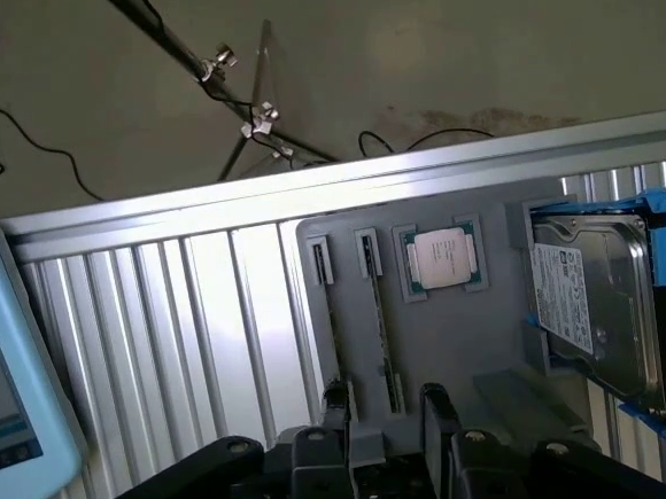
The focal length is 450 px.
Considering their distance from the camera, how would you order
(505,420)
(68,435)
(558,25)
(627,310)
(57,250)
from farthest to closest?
(558,25) > (57,250) > (68,435) > (505,420) > (627,310)

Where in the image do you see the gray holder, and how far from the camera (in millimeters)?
[494, 389], 319 millimeters

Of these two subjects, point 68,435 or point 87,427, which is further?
point 87,427

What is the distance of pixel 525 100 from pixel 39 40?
1301 mm

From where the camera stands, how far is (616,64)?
1174 mm

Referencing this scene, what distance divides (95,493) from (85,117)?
111.8 centimetres

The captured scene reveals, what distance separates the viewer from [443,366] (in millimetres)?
349

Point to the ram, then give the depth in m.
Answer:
[381, 327], 0.334 m

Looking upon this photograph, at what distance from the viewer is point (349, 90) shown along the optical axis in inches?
47.24

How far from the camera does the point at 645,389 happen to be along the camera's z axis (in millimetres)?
207

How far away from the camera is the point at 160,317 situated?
14.39 inches

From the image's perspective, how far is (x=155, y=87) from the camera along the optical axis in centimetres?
122.0

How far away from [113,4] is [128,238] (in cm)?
17.4

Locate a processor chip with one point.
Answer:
[441, 258]

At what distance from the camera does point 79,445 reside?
0.341 metres

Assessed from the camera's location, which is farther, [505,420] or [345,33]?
[345,33]

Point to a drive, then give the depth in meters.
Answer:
(591, 314), 0.245 meters

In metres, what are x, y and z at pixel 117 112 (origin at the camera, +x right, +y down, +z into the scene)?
(-0.575, -0.365, 1.224)

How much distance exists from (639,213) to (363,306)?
0.196 m

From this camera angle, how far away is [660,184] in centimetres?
34.8

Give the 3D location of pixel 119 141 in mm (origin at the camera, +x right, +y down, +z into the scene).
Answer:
(-570, -289, 1225)
